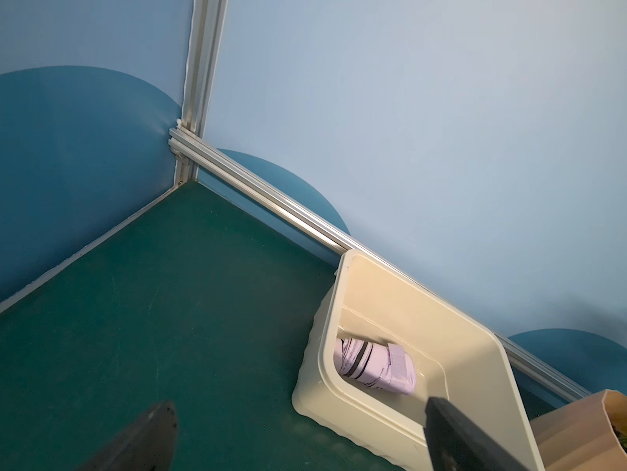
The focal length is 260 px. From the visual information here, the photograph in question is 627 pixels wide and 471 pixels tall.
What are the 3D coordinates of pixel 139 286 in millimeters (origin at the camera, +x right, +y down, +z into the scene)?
(-238, 66, 344)

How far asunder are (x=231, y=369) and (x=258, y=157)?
0.336 m

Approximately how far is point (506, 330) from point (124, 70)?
0.756 meters

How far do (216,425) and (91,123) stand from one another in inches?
14.61

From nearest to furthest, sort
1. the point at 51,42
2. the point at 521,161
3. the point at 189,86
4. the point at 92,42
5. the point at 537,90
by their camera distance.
the point at 51,42 < the point at 92,42 < the point at 537,90 < the point at 521,161 < the point at 189,86

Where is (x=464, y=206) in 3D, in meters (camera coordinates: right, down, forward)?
(0.242, -0.042, 0.444)

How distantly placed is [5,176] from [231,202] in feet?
1.019

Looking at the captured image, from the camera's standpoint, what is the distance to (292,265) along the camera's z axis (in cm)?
50.1

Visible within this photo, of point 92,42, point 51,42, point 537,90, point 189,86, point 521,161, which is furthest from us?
point 189,86

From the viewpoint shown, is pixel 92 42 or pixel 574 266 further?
pixel 574 266

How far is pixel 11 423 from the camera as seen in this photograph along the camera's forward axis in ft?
0.704

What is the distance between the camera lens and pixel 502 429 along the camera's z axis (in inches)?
12.87

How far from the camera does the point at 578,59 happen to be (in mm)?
327

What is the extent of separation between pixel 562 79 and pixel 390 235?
28.3 centimetres

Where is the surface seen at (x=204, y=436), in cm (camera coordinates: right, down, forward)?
(-12.2, 21.0, 27.6)

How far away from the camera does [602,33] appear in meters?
0.313

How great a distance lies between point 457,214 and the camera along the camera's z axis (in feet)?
1.490

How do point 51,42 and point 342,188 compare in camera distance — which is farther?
point 342,188

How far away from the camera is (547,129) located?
36.7 centimetres

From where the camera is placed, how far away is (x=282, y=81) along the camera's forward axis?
0.416 m

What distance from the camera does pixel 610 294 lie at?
0.453 m

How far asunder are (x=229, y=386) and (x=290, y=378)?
8.6 cm

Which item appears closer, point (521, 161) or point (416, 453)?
point (416, 453)
